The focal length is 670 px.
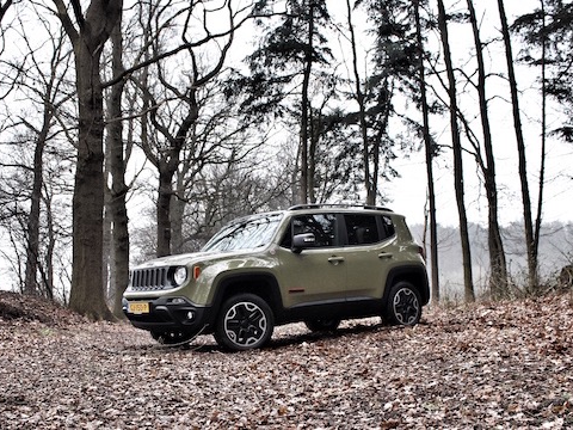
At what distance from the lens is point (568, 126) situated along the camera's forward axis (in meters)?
20.6

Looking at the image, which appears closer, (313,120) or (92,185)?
(92,185)

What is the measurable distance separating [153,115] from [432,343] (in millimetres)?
15780

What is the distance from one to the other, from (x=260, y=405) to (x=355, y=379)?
119cm

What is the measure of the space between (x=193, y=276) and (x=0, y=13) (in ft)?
32.5

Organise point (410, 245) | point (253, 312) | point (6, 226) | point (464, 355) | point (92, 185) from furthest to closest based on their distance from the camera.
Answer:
point (6, 226)
point (92, 185)
point (410, 245)
point (253, 312)
point (464, 355)

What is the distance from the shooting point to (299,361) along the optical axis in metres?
7.66

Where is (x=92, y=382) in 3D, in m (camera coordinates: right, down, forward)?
(-1.90, 1.64, 6.45)

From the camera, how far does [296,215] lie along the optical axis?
9679 millimetres

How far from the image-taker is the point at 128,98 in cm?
2488

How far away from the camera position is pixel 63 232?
25.1 metres

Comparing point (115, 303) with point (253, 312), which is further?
point (115, 303)

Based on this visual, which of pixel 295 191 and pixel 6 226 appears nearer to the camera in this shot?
pixel 6 226

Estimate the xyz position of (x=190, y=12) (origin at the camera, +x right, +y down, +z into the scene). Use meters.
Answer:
(-2.66, -5.60, 18.38)

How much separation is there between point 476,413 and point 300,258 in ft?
15.8

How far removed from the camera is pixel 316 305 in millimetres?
9413

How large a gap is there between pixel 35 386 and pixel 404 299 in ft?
19.8

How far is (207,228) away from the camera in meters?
30.2

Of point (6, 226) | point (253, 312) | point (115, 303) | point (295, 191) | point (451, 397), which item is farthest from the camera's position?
point (295, 191)

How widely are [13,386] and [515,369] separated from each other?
4.57m

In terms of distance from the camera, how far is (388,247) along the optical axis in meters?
10.4

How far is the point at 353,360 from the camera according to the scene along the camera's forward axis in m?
7.60

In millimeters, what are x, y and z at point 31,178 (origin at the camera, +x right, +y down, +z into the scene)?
(-9555, -1366, 24585)
